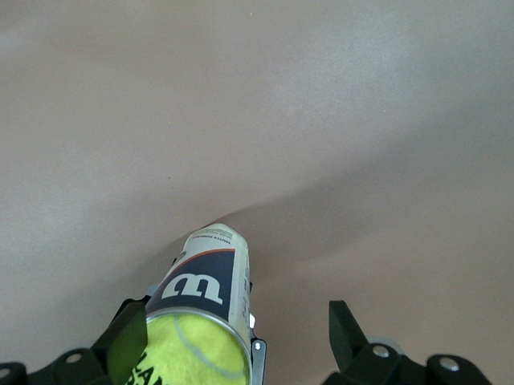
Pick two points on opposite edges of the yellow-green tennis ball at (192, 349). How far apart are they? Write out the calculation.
Actual size ≈ 4.7 cm
Opposite edges: (145, 349), (242, 349)
Apparent size = 242 - 145 = 97 px
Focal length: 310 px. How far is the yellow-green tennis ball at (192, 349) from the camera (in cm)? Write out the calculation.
Distance = focal length · actual size / apparent size = 310 · 4.7 / 97 = 15.0 cm
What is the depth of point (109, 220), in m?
0.348
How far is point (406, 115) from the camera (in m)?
0.346
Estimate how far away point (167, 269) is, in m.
0.360
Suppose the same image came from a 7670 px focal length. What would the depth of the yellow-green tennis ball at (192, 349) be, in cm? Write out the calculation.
Distance = focal length · actual size / apparent size = 7670 · 4.7 / 97 = 371.6 cm
